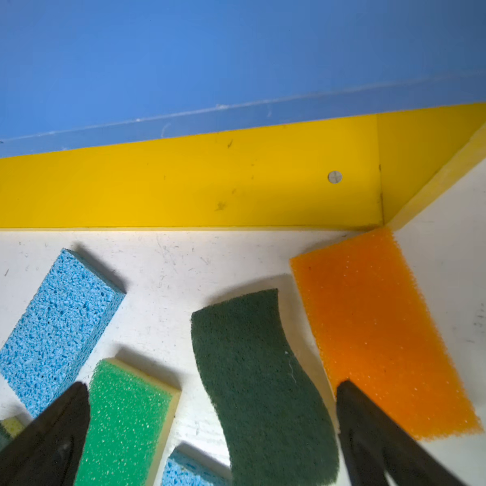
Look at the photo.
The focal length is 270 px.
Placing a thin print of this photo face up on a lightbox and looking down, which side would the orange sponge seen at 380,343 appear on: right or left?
right
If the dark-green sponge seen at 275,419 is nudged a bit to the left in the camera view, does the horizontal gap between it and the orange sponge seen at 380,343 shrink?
no
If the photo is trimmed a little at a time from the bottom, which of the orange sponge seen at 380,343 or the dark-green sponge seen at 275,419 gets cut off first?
the dark-green sponge
